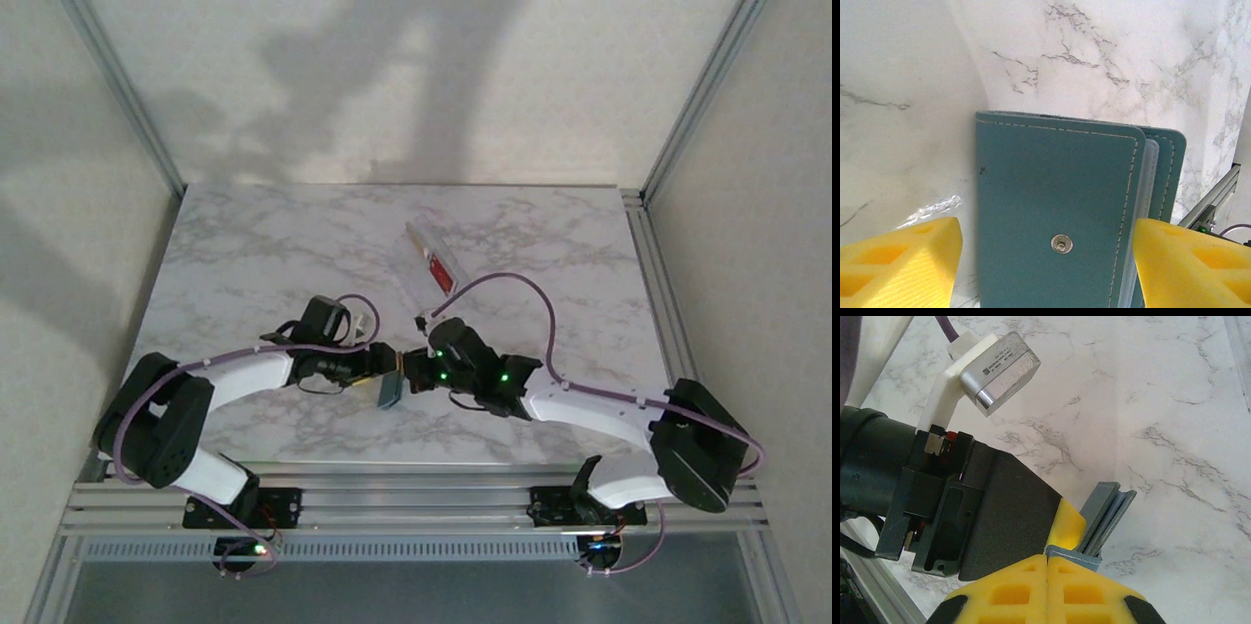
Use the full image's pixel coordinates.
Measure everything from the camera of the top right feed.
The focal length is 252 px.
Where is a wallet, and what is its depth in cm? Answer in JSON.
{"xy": [1058, 205], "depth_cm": 10.0}
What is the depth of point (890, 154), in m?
0.090
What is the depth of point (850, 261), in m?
0.062
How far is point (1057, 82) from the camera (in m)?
0.137
